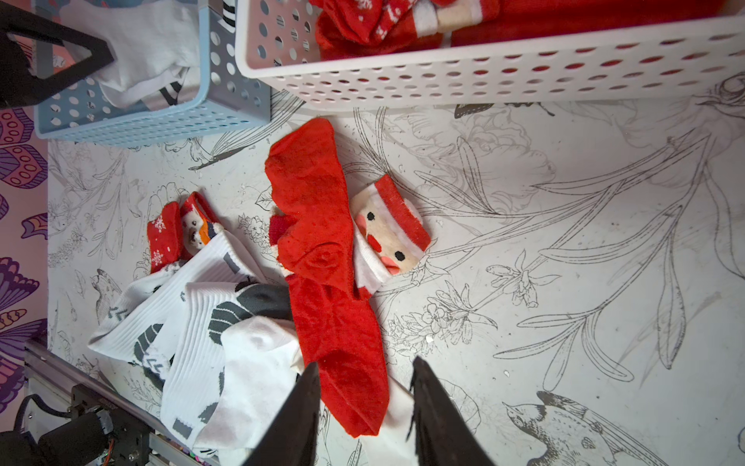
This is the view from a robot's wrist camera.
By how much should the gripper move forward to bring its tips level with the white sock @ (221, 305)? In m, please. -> 0.145 meters.
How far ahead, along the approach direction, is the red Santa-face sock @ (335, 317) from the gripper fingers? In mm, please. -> 121 millimeters.
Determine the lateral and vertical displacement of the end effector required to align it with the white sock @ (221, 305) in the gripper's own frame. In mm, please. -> 151 millimeters to the left, 99 millimeters down.
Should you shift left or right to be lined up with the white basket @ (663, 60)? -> Right.
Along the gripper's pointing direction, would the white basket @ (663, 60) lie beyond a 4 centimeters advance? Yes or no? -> Yes.
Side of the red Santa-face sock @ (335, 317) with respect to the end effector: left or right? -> Left.
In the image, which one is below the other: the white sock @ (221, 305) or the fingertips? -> The fingertips.
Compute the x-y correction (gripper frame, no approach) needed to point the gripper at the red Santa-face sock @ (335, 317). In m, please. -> 0.030 meters to the left, 0.091 meters down.
